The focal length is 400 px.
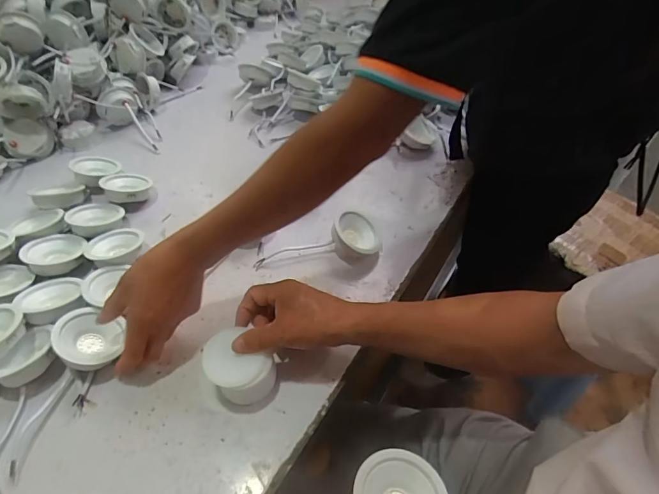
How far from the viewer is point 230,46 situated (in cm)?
94.8

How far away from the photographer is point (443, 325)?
1.253 ft

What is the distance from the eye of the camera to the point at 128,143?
718mm

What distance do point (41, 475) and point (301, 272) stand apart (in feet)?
1.072

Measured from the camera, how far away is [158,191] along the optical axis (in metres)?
0.625

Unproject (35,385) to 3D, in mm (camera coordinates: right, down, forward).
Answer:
(-302, 143, 408)

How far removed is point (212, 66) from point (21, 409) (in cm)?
81.1

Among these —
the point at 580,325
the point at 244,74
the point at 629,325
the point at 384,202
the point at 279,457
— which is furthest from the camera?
the point at 244,74

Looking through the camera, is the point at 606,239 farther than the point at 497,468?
Yes

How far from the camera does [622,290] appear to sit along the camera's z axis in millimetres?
323

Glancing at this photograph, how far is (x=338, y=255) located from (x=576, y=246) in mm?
606

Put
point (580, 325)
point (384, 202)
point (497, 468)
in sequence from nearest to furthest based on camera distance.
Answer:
point (580, 325) → point (497, 468) → point (384, 202)

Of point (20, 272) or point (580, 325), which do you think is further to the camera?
point (20, 272)

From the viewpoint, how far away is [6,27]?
0.626 metres

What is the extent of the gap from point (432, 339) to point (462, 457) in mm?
207

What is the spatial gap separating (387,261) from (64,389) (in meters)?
0.395

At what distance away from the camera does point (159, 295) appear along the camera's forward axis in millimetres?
381

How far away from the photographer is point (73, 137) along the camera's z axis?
691 mm

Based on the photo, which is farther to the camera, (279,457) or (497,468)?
(497,468)

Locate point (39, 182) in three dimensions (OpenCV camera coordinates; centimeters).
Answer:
(-49.1, -10.9, 67.1)

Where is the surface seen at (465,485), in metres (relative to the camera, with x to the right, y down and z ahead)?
(0.156, 0.274, 0.467)

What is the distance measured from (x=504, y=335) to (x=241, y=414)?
0.264 metres

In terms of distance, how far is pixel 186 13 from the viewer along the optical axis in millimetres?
824
